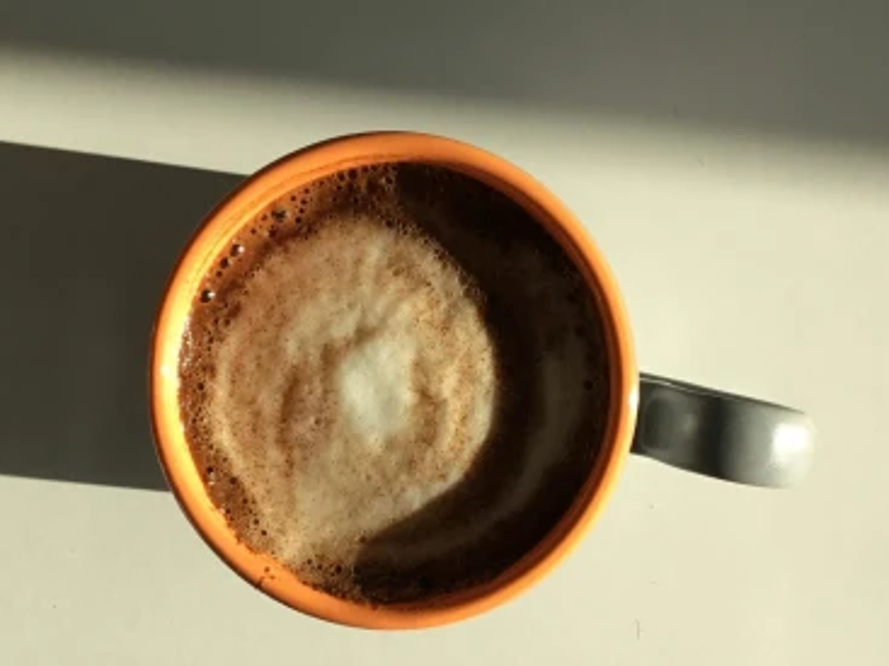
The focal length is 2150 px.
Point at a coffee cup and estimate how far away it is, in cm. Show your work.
Pixel: (379, 374)
Endpoints: (161, 320), (810, 456)
Size in pixels = √((810 − 161)² + (456 − 320)²) = 663 px
Physical size ≈ 11.7 cm
Depth = focal length × physical size ÷ size in pixels = 2150 × 11.7 ÷ 663 = 37.9 cm
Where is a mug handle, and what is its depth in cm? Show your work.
Pixel: (723, 434)
Endpoints: (635, 412), (810, 458)
Size in pixels = √((810 − 635)² + (458 − 412)²) = 181 px
Physical size ≈ 3.0 cm
Depth = focal length × physical size ÷ size in pixels = 2150 × 3.0 ÷ 181 = 35.6 cm
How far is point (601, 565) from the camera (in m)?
0.417
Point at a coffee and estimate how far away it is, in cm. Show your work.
Pixel: (393, 383)
Endpoints: (364, 596), (422, 165)
Size in pixels = √((422 − 364)² + (596 − 165)²) = 435 px
Physical size ≈ 7.8 cm
Depth = focal length × physical size ÷ size in pixels = 2150 × 7.8 ÷ 435 = 38.6 cm
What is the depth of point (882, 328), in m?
0.421
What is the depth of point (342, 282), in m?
0.385
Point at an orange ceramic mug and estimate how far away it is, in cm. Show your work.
Pixel: (628, 412)
Endpoints: (158, 325), (807, 456)
Size in pixels = √((807 − 158)² + (456 − 325)²) = 662 px
Physical size ≈ 11.2 cm
Depth = focal length × physical size ÷ size in pixels = 2150 × 11.2 ÷ 662 = 36.4 cm
